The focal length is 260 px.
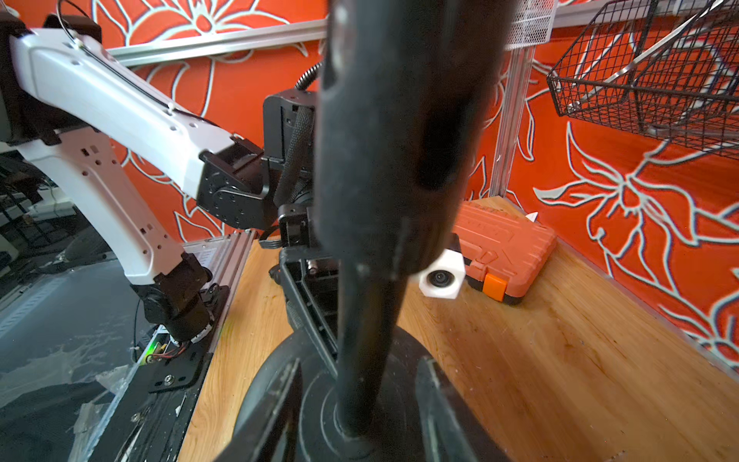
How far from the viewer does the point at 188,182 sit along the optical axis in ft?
0.850

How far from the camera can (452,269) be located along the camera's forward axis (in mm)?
215

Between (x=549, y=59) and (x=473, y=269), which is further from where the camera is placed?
(x=549, y=59)

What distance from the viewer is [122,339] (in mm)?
485

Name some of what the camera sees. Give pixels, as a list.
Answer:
- pole (360, 339)

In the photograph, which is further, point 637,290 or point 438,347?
point 637,290

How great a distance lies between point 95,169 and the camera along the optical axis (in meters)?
0.304

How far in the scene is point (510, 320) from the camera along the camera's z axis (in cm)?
42.9

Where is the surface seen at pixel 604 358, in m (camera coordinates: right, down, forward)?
(0.344, 0.176, 0.366)

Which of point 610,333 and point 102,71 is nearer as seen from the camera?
point 102,71

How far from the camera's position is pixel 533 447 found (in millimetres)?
296

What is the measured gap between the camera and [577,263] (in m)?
0.513

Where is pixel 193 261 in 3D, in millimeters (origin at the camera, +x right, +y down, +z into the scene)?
(-271, 54, 416)

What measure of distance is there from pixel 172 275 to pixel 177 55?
42.2cm

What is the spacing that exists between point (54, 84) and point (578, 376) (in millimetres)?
670

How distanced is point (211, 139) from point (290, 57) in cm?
40.0

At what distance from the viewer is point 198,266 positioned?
0.423m

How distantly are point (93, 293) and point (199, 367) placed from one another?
16.04 inches
